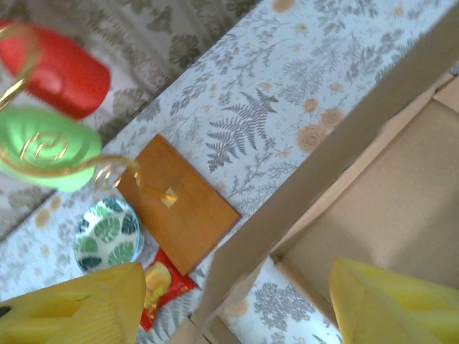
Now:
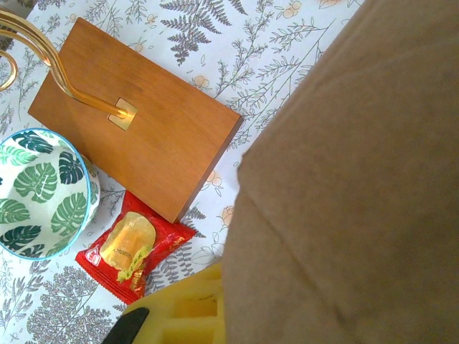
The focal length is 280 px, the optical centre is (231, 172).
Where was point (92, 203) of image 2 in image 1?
[137, 251]
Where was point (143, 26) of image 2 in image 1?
[194, 144]
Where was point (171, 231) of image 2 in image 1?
[181, 281]
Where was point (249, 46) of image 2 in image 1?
[255, 171]
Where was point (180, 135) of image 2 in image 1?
[200, 219]
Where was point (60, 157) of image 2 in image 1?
[125, 216]
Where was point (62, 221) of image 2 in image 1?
[115, 258]
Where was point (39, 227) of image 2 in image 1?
[101, 259]
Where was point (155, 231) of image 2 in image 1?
[171, 279]
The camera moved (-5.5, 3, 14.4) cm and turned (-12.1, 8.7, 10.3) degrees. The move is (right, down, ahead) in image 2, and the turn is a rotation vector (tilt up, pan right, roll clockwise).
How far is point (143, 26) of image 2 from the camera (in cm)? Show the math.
Same point in image 1: (194, 144)
Lens distortion: small
With the camera's turn undone = (194, 144) rotated by (12.1, -8.7, -10.3) degrees = (137, 92)
Disparity in y = 92 − 26 = 66 px
Pixels from centre = 92 − 172 = -80 px
Depth = (focal length × move down − pixels from centre × move ahead) ÷ disparity = (280 × 3 − (-80) × 14.4) ÷ 66 = (840 − (-1152)) ÷ 66 = 1992 ÷ 66 = 30.2 cm
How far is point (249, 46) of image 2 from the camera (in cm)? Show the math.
Same point in image 1: (255, 171)
Lens distortion: small
With the camera's turn undone = (255, 171) rotated by (12.1, -8.7, -10.3) degrees = (207, 111)
Disparity in y = 111 − 46 = 65 px
Pixels from centre = 111 − 172 = -61 px
Depth = (focal length × move down − pixels from centre × move ahead) ÷ disparity = (280 × 3 − (-61) × 14.4) ÷ 65 = (840 − (-878.4)) ÷ 65 = 1718.4 ÷ 65 = 26.4 cm
